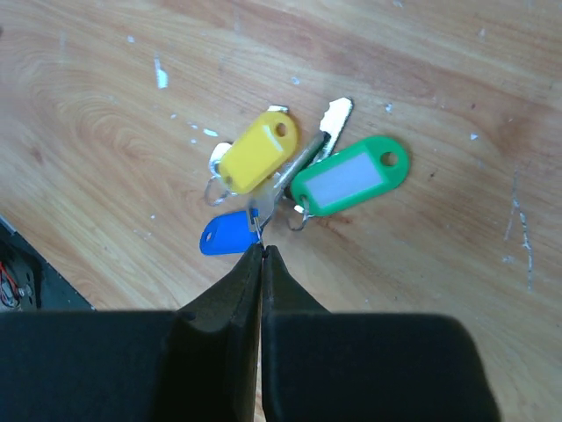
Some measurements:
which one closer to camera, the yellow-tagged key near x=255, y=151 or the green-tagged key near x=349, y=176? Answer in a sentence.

Measured from the camera, the closer of the yellow-tagged key near x=255, y=151 and the green-tagged key near x=349, y=176 is the green-tagged key.

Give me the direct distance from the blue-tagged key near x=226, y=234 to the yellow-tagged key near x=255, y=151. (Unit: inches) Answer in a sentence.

As the crow flies, the blue-tagged key near x=226, y=234 to the yellow-tagged key near x=255, y=151 is 1.8 in.

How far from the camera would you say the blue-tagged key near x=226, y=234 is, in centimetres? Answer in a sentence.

Looking through the camera, the blue-tagged key near x=226, y=234 is about 17.0 cm away.

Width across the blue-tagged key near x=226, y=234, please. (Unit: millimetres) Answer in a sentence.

Edge to edge, the blue-tagged key near x=226, y=234 spans 21 mm.

